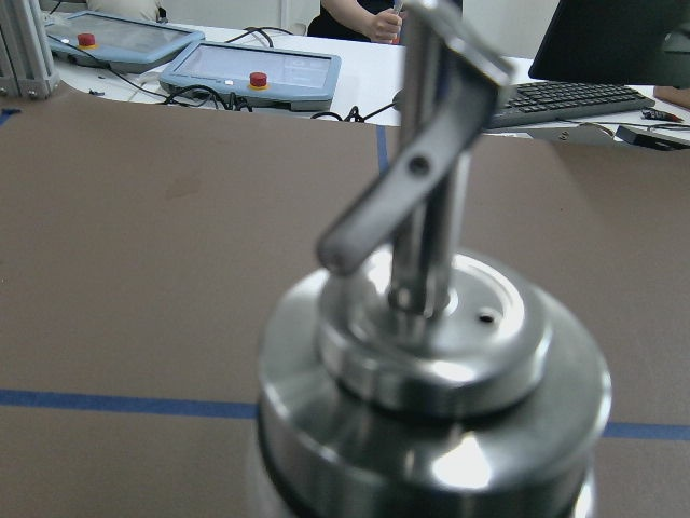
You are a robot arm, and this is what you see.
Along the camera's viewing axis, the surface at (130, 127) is 53.3 centimeters out.
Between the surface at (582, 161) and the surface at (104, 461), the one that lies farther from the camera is the surface at (582, 161).
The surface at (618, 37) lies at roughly 65.7 centimeters from the camera.
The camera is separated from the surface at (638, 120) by 97.0 centimeters.
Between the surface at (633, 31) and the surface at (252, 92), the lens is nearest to the surface at (633, 31).
